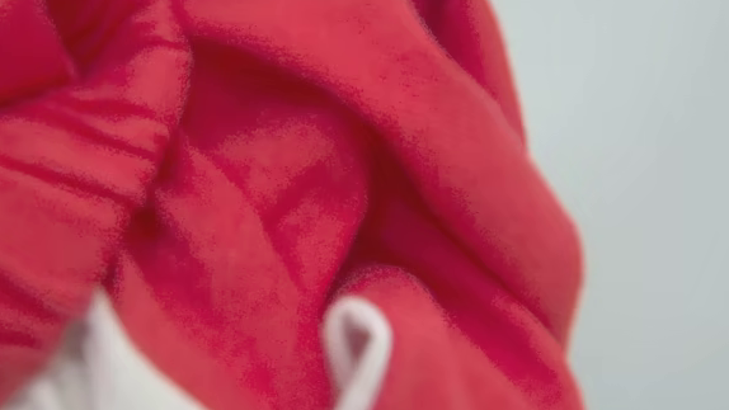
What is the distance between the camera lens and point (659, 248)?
517mm

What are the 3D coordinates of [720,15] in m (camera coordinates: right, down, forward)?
(0.250, -0.134, 0.482)

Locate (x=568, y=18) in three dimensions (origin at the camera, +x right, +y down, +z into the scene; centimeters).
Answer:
(16.8, -15.7, 56.0)

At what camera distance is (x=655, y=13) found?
513 millimetres

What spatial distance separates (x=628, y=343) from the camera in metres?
0.538

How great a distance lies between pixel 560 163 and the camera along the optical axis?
56.9 cm

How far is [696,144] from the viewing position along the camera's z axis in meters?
0.496

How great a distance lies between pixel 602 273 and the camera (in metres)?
0.547

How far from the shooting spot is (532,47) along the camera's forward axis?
0.583 m

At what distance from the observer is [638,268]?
1.738ft

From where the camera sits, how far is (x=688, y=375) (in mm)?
506
